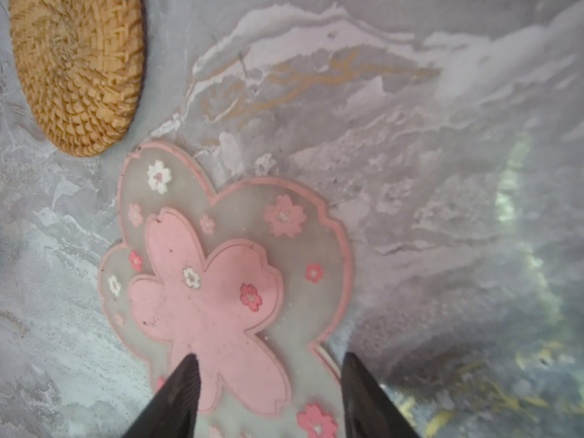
nearer of the pink flower mat at <215, 298> and the worktop at <420, 191>:
worktop
the point at <136, 361> depth from viewpoint (centimeters):
16
nearer the camera, the point at <250, 217> or the point at <393, 437>:
point at <393, 437>
real distance the worktop at <420, 191> to the pink flower mat at <215, 298> (centimeters):
9
the point at <88, 84> or the point at <94, 361> farther away:
point at <94, 361>
the point at <370, 277> camera distance (centimeters):
9
